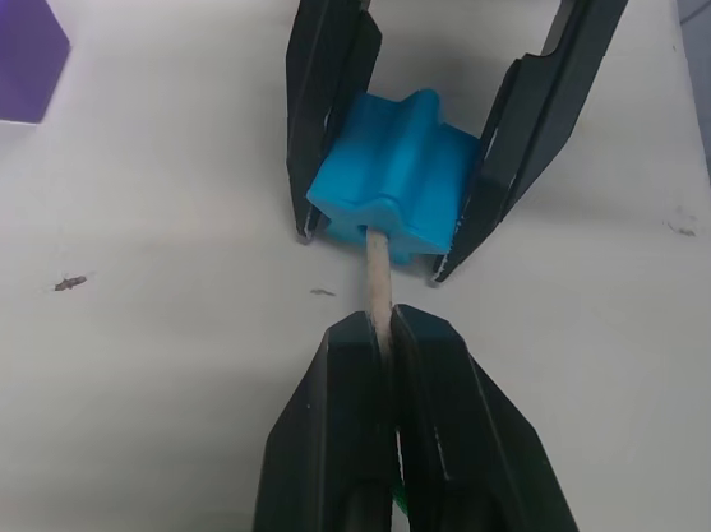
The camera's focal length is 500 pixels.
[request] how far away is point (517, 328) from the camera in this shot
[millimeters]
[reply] That's 122mm.
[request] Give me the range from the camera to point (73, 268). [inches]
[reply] Estimated at 4.7in.
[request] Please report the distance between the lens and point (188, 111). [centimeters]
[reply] About 14.1cm from the camera.
